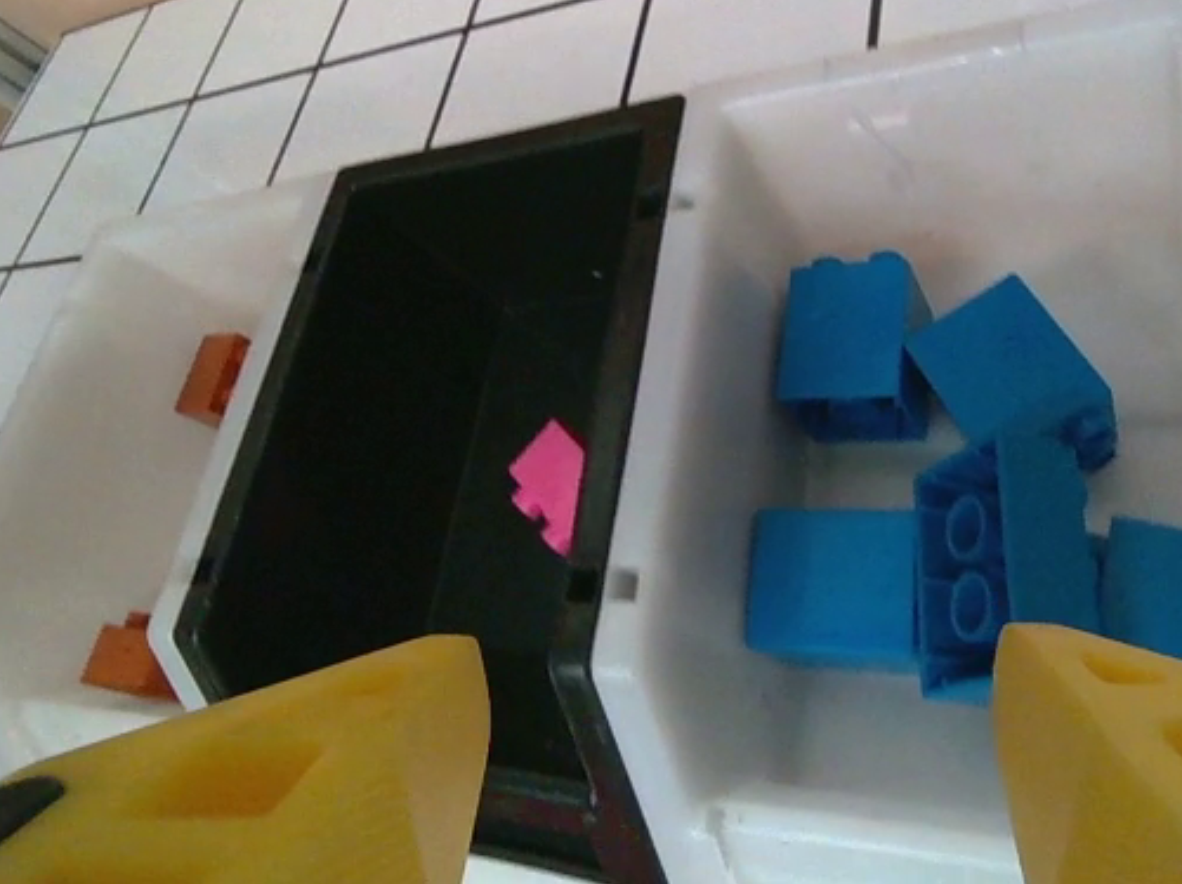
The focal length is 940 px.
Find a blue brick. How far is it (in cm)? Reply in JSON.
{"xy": [834, 569], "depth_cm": 20.8}
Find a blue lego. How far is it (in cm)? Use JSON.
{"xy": [848, 375], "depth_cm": 22.9}
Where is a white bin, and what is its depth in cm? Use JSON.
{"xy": [1074, 152], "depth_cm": 21.0}
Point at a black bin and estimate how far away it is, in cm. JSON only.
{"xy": [470, 302], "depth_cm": 31.7}
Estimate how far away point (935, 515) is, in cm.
20.4
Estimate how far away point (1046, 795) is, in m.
0.080
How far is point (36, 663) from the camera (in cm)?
30.1
